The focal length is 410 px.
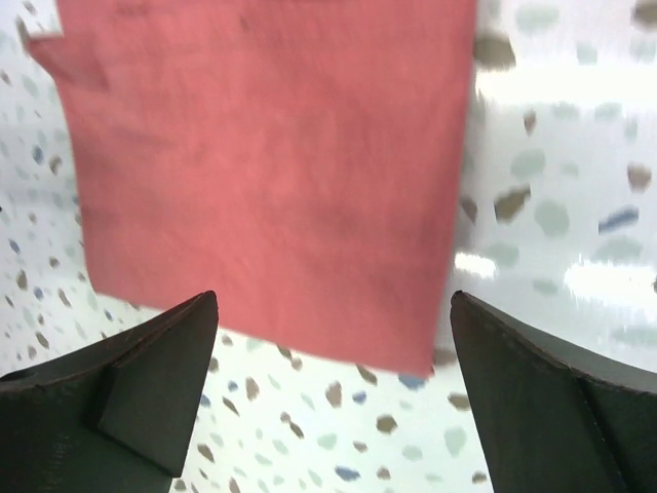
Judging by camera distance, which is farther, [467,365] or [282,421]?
[282,421]

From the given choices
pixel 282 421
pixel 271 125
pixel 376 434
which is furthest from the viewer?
pixel 282 421

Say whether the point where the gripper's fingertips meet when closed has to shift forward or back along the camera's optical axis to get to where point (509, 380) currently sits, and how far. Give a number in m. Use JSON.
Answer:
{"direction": "back", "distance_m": 0.051}

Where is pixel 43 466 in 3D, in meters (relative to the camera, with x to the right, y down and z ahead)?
(-0.046, 0.034, 0.063)

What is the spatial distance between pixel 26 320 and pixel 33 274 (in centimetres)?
6.7

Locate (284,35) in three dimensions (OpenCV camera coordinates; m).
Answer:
(-0.029, -0.120, 0.221)

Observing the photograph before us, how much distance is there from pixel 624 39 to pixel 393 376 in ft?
0.67

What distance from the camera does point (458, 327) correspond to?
0.14 meters

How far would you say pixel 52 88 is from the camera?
310 millimetres

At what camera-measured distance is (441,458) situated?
256 millimetres

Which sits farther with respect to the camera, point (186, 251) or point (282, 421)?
point (282, 421)

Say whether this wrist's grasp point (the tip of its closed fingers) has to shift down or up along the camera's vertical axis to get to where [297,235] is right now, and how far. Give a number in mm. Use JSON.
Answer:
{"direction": "up", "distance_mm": 28}

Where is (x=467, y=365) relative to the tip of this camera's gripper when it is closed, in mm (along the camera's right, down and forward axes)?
(44, 18, -19)

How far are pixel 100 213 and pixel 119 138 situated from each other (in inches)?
2.57

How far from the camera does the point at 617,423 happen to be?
6.1 centimetres

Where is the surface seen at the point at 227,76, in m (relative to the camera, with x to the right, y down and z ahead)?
(-0.066, -0.106, 0.241)

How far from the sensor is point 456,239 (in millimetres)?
214

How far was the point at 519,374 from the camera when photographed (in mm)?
94

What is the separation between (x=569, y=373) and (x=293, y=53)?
0.21 metres

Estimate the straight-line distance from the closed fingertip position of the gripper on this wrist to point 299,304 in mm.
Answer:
99

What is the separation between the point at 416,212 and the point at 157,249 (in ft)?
0.63

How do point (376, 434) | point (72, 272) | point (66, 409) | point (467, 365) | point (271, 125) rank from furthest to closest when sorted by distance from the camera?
point (72, 272) → point (376, 434) → point (271, 125) → point (467, 365) → point (66, 409)

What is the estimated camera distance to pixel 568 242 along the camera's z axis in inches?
7.56

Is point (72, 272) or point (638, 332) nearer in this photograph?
point (638, 332)

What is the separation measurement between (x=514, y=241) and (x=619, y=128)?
6.5cm

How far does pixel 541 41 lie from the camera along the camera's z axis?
0.572 feet

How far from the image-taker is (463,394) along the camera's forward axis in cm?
23.7
